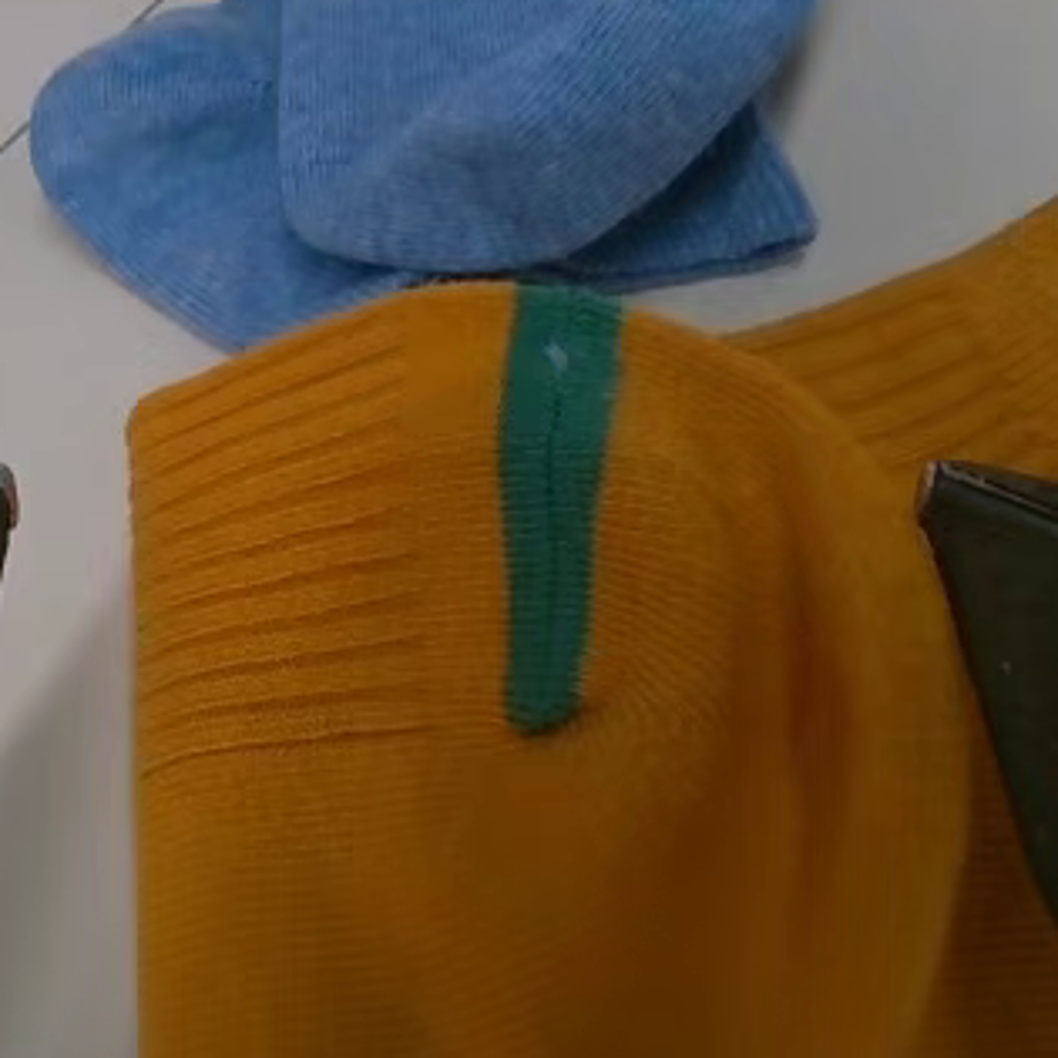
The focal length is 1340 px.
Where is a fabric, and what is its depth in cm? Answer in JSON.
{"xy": [505, 142], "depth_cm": 15.4}
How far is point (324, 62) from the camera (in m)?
0.193
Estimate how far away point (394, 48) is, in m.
0.189
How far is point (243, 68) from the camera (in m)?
0.202
